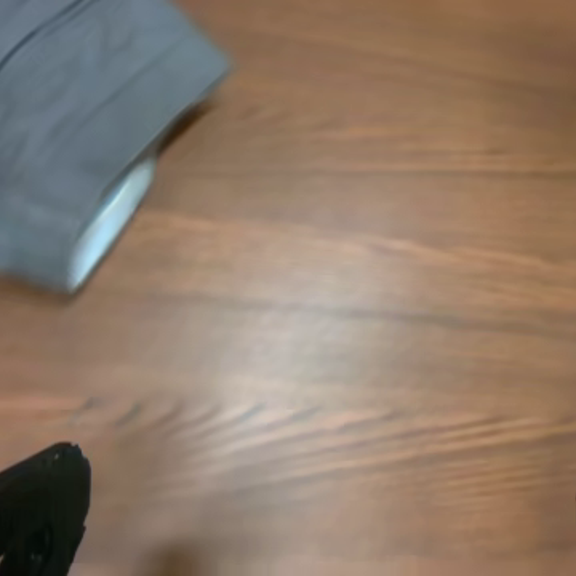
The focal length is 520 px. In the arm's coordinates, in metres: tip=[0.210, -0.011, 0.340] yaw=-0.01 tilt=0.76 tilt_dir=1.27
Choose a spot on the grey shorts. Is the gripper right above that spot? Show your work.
Grey shorts: pixel (4, 101)
Where the gripper would land: (219, 436)
Gap right in the picture ~ -0.165 m
Gap up in the picture ~ 0.219 m
Picture right, in the arm's axes = (cos(yaw), sin(yaw)) = (cos(-0.01), sin(-0.01)) = (1.000, -0.010)
Picture up, in the arm's axes = (-sin(yaw), cos(yaw)) = (0.010, 1.000)
Move = gap right * picture right + gap up * picture up = -0.165 * (1.000, -0.010) + 0.219 * (0.010, 1.000) = (-0.163, 0.221) m
Target = tip + move = (0.210, -0.011) + (-0.163, 0.221) = (0.047, 0.210) m
Distance to move = sqrt((-0.163)**2 + 0.221**2) = 0.275 m
Lined up (within 0.02 m)? 0.275 >= 0.02, so no
